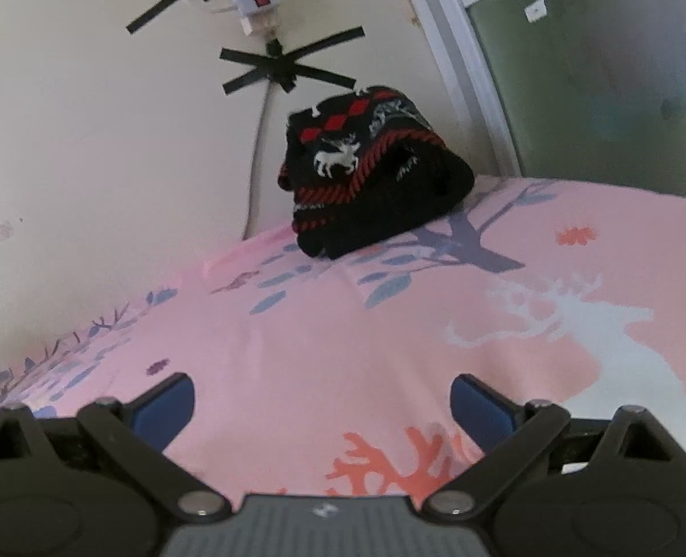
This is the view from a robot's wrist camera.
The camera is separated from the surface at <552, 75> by 442 mm.
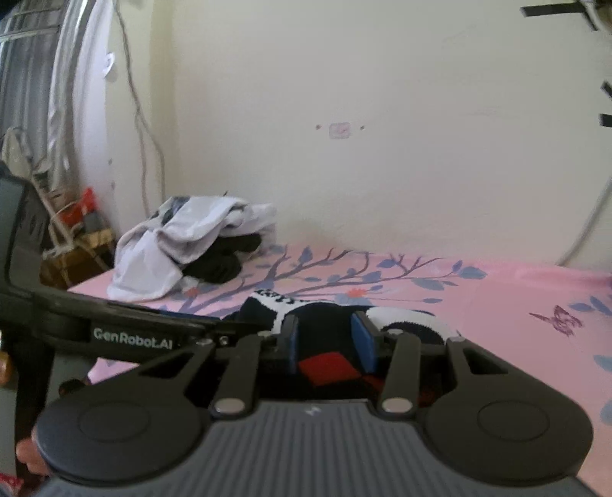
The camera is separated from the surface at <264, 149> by 498 mm.
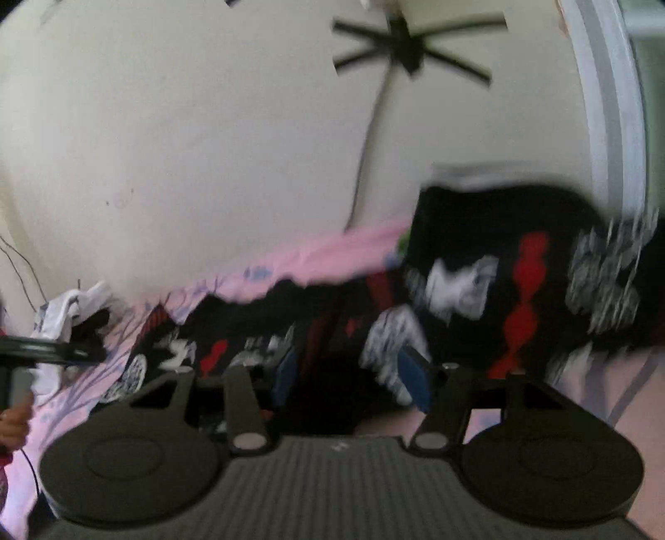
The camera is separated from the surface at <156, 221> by 435 mm.
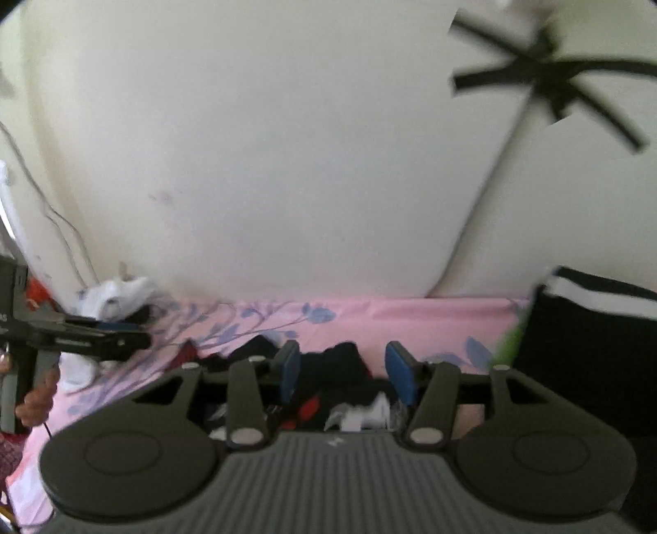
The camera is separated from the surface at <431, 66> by 213 mm.
